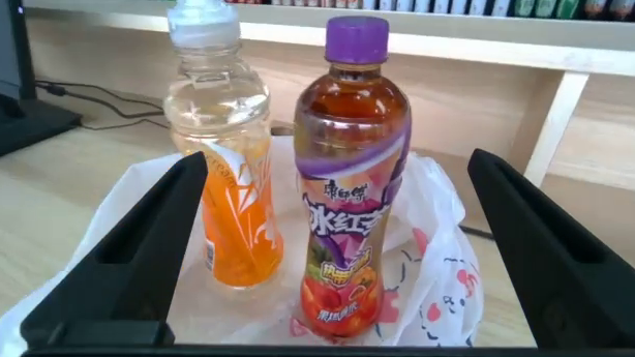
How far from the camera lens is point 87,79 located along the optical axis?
2.316 ft

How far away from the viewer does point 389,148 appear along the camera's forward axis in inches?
6.34

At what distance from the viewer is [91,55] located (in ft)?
2.144

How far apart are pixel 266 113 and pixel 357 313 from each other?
0.153 metres

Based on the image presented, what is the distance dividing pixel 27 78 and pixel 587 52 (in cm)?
57.1

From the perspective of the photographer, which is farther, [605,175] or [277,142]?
[605,175]

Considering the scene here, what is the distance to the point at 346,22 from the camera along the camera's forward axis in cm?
15.5

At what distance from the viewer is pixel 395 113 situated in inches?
6.31

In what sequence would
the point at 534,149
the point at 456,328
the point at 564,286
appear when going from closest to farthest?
the point at 564,286 < the point at 456,328 < the point at 534,149

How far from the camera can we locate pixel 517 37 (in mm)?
312

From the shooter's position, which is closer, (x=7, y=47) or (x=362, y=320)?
(x=362, y=320)

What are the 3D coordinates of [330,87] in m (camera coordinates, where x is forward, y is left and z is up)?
(0.165, -0.006, 0.044)

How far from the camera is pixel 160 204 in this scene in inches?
3.65

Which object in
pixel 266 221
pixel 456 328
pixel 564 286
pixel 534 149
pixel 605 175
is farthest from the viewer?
pixel 605 175

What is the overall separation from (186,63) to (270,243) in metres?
0.148

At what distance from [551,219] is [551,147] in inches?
11.40

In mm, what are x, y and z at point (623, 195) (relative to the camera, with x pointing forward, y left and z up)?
(403, -362, -19)

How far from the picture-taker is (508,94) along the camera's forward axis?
39.8cm

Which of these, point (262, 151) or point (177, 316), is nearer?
point (262, 151)

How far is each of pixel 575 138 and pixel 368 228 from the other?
357 millimetres

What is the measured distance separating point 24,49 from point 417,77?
463mm

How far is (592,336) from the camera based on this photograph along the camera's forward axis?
6.8 centimetres

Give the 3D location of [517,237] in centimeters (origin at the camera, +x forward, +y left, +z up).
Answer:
(9.3, -5.5, -1.6)
